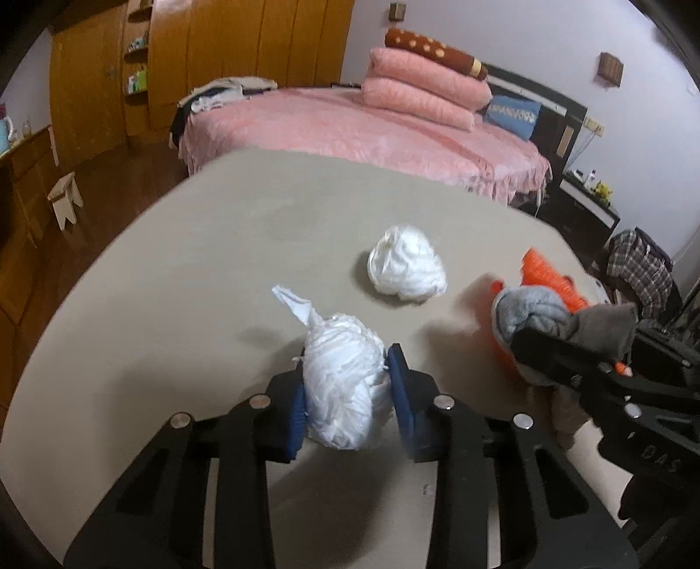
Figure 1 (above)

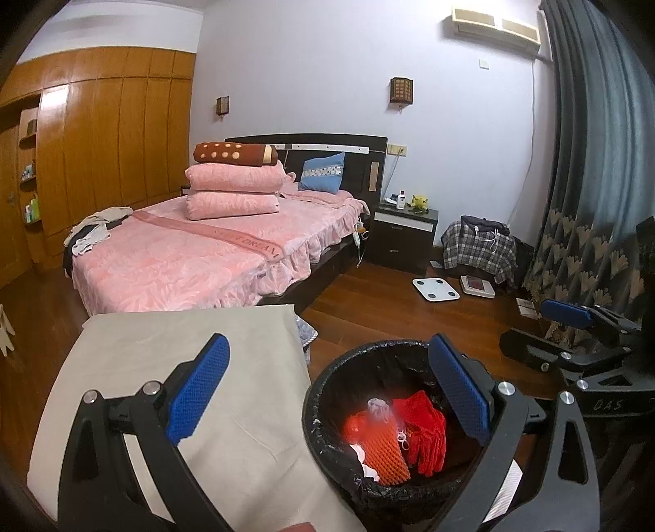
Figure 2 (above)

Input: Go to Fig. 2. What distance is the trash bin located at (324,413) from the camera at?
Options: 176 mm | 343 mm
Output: 343 mm
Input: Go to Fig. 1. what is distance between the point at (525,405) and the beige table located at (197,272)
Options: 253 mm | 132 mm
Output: 253 mm
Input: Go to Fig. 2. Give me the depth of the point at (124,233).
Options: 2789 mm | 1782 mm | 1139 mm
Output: 1139 mm
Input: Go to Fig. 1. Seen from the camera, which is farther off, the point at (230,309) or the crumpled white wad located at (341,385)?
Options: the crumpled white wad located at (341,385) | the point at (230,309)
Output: the point at (230,309)
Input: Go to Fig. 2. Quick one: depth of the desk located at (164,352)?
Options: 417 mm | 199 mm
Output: 417 mm
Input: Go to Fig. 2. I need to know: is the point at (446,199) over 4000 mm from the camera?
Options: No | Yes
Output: No
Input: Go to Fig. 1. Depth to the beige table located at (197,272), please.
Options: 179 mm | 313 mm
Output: 179 mm
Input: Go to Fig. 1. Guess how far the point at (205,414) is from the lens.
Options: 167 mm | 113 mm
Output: 113 mm
